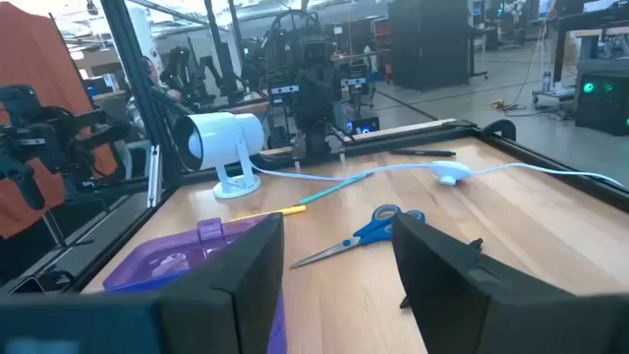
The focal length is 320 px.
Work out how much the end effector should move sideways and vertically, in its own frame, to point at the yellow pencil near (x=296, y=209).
The alignment correction needed for the yellow pencil near (x=296, y=209) in gripper coordinates is 4.1 cm to the left and 18.3 cm down.
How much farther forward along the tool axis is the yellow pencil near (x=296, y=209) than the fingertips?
Ignoring sideways offset, the yellow pencil near (x=296, y=209) is ahead of the fingertips along the gripper's pointing direction by 39.1 cm.
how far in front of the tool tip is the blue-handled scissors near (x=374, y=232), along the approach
Projected onto the approach axis, the distance from the fingertips to the blue-handled scissors near (x=374, y=232) comes to 27.7 cm.
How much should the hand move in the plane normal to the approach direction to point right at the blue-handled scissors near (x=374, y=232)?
The sideways and vertical offset from the gripper's axis to the blue-handled scissors near (x=374, y=232) is 6.9 cm to the right and 16.0 cm down.
